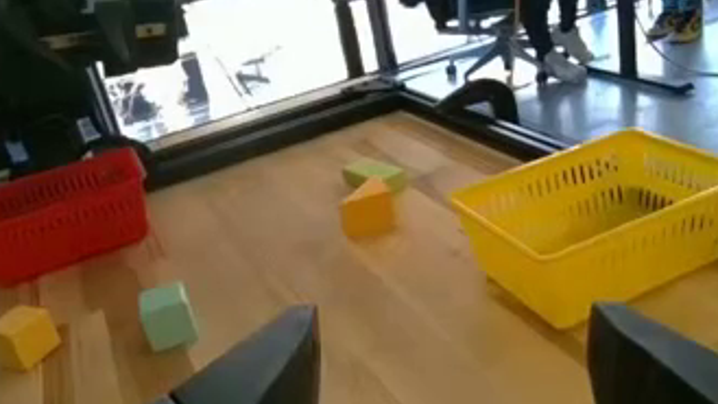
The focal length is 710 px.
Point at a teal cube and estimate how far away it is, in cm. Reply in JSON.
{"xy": [166, 311], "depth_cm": 45.3}
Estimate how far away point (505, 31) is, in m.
3.10
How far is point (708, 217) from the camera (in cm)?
41.2
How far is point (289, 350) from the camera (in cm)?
8.7
